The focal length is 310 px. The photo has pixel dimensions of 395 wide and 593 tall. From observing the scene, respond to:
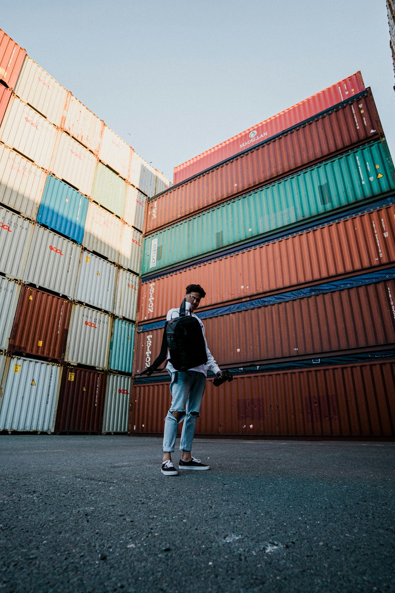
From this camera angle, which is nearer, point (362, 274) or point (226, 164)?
point (362, 274)

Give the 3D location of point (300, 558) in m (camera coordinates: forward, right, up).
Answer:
(1.33, 0.44, -1.12)

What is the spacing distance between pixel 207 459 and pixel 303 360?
593cm

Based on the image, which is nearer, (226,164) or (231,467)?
(231,467)

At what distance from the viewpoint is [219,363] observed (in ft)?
36.7

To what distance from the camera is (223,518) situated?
1855 millimetres

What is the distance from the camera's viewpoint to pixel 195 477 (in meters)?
3.05

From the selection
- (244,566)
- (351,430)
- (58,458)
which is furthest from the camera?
(351,430)

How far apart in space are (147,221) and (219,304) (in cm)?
793

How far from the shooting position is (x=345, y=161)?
10983 millimetres

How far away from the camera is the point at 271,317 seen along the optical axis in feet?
34.8

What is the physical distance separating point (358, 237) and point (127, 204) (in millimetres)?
12016

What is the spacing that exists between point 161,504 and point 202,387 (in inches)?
66.4

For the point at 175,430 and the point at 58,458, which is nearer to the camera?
the point at 175,430

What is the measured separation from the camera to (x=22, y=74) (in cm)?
1373

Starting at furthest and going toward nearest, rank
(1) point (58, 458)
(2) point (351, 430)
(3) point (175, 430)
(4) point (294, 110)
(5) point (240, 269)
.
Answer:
(4) point (294, 110)
(5) point (240, 269)
(2) point (351, 430)
(1) point (58, 458)
(3) point (175, 430)

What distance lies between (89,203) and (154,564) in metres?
15.9

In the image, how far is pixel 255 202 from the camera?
12.7 m

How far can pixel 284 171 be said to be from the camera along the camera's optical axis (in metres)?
12.3

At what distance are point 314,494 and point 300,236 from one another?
31.5ft

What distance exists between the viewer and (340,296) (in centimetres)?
951

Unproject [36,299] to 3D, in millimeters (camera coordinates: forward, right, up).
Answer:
(12180, -6211, -104)

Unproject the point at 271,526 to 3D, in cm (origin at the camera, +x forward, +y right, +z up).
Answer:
(172, 41, -126)
